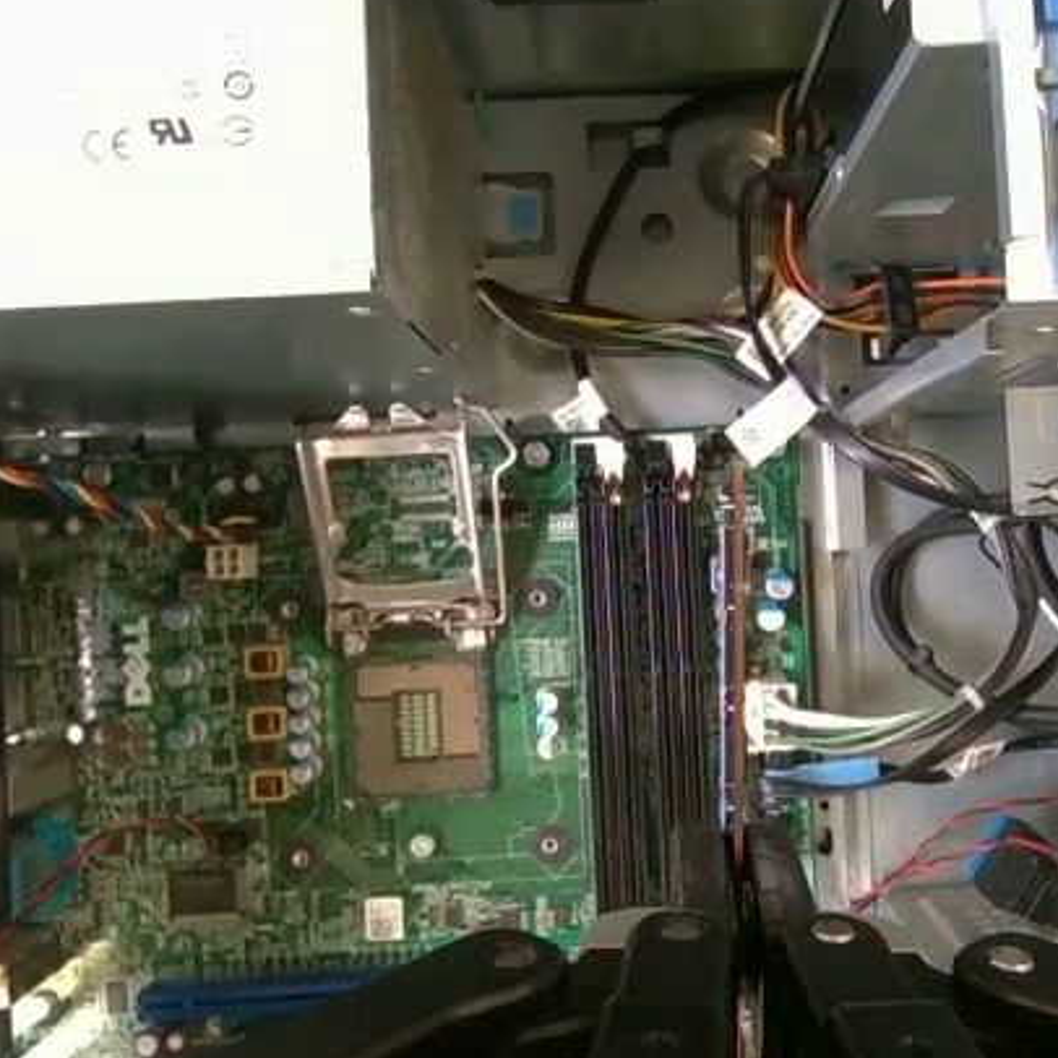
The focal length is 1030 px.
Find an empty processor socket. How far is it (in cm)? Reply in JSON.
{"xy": [407, 741], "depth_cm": 31.1}
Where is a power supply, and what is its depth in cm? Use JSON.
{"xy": [92, 113], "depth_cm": 16.9}
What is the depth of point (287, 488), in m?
0.310
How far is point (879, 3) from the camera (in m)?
0.194
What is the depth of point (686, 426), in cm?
31.7
